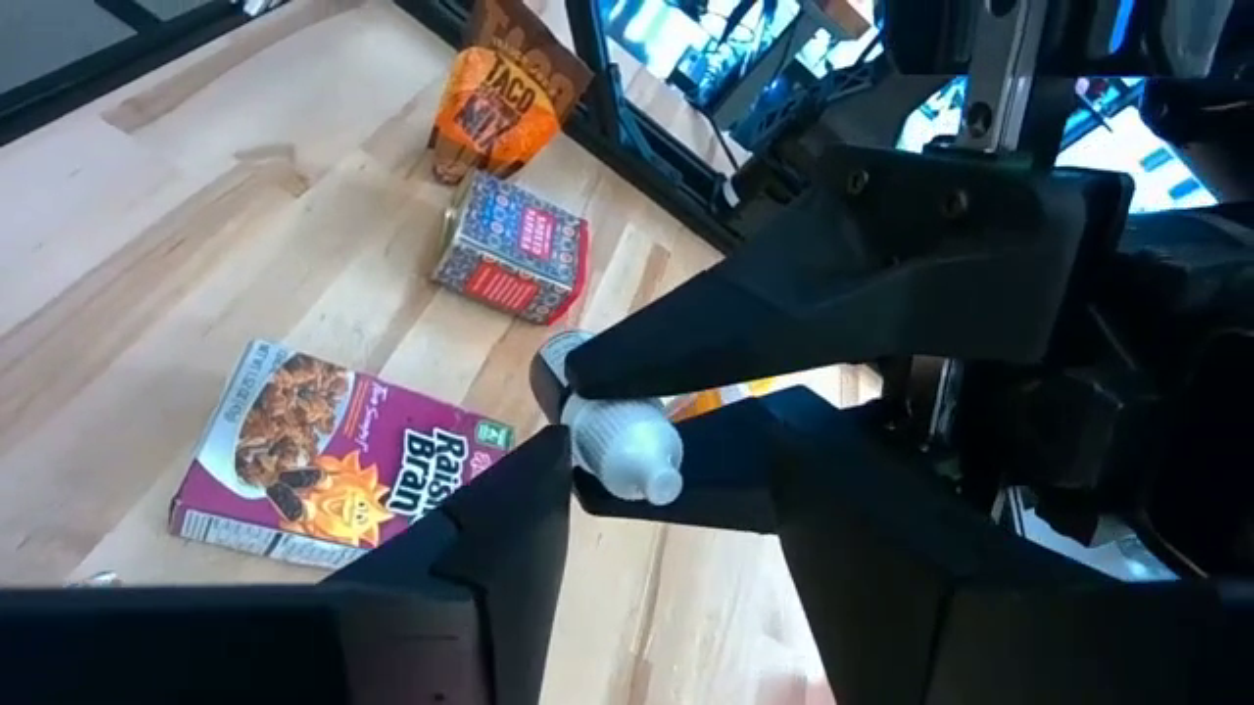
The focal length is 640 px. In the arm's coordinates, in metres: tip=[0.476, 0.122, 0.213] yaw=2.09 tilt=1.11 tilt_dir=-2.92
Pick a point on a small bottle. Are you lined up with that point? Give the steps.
Small bottle: at (624, 437)
Going straight down, the gripper lands at: (686, 457)
Gap right in the picture: about -0.014 m
Gap up in the picture: about -0.001 m
Picture right, in the arm's axes = (cos(yaw), sin(yaw)) = (cos(2.09), sin(2.09)) = (-0.496, 0.868)
Picture up, in the arm's axes = (-sin(yaw), cos(yaw)) = (-0.868, -0.496)
Move = gap right * picture right + gap up * picture up = -0.014 * (-0.496, 0.868) + (-0.001) * (-0.868, -0.496) = (0.008, -0.012) m
Target = tip + move = (0.476, 0.122) + (0.008, -0.012) = (0.484, 0.110) m
Distance to move = sqrt(0.008^2 + (-0.012)^2) = 0.014 m
Lined up (within 0.02 m)? 0.014 < 0.02, so yes
